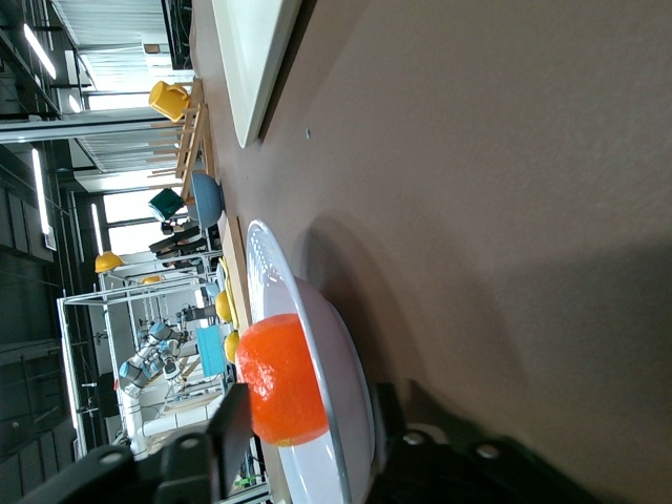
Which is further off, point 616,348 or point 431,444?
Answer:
Point 431,444 is further.
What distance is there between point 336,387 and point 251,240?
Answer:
They're about 142 mm apart.
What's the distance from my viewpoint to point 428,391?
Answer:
Roughly 148 mm from the viewpoint.
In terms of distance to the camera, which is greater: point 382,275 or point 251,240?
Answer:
Point 251,240 is more distant.
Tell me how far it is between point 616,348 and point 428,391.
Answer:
roughly 82 mm
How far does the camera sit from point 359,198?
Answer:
180 mm, roughly.
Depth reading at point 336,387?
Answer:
Depth: 161 mm.
